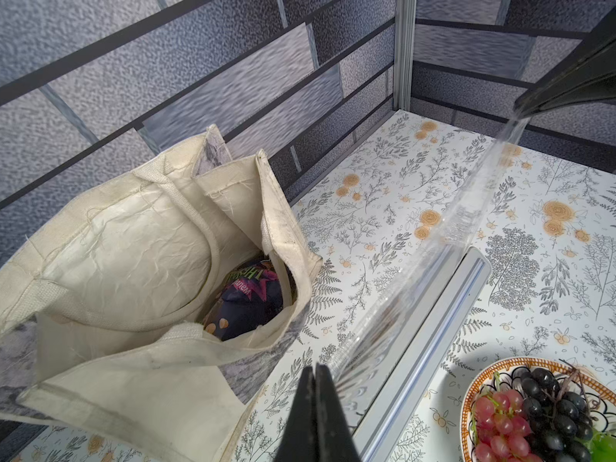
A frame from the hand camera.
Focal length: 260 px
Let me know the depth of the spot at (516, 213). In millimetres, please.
490 millimetres
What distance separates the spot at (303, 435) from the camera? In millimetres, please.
64 millimetres
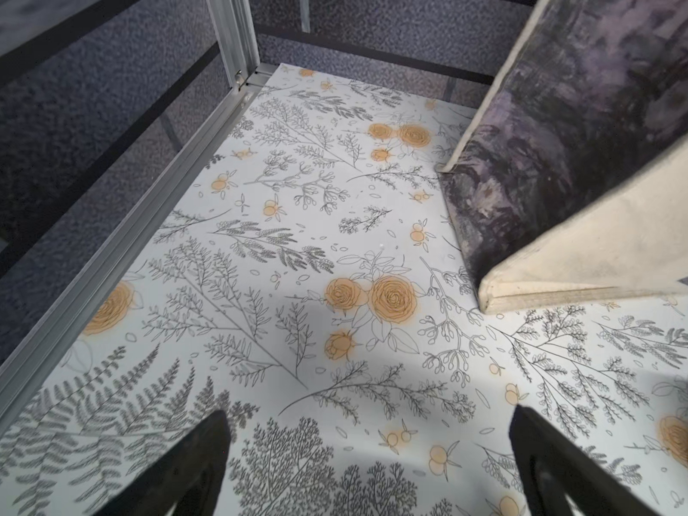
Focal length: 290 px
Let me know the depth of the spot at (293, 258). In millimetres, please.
255 millimetres
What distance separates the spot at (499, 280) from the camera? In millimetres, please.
216 millimetres
